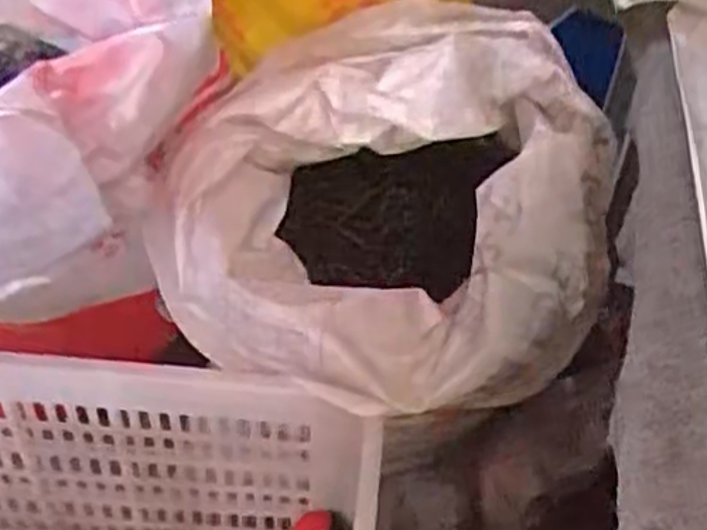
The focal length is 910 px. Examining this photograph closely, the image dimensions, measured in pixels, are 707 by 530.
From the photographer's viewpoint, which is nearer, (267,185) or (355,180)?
(267,185)

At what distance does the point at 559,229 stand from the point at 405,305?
0.428 ft

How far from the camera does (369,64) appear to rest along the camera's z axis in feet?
2.872

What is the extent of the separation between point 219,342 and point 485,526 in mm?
339

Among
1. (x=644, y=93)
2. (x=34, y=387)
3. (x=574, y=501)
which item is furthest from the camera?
(x=574, y=501)

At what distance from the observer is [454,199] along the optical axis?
0.966 meters

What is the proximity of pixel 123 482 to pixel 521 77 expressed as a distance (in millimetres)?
519

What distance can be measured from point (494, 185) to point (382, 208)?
292 mm

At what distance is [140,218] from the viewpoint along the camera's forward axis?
74.7 centimetres

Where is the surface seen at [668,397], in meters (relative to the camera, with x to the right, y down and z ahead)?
(0.143, 0.061, 0.398)

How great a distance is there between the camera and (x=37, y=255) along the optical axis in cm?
69.1

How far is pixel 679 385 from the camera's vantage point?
0.402 metres

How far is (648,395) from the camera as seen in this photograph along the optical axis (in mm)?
402

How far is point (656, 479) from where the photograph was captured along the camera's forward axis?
0.371 meters

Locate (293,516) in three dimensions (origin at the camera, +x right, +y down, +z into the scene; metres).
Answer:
(-0.056, 0.243, 0.891)

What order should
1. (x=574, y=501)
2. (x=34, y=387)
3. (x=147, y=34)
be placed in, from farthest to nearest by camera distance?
(x=574, y=501) → (x=34, y=387) → (x=147, y=34)

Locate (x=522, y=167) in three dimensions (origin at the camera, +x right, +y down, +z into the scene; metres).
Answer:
(0.129, -0.075, 0.686)

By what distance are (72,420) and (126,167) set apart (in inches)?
9.65

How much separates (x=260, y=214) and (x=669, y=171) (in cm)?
37.6

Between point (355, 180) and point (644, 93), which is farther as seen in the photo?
point (355, 180)

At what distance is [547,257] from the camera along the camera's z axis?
0.682 meters

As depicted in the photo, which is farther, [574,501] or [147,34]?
[574,501]

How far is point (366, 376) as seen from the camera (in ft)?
2.158
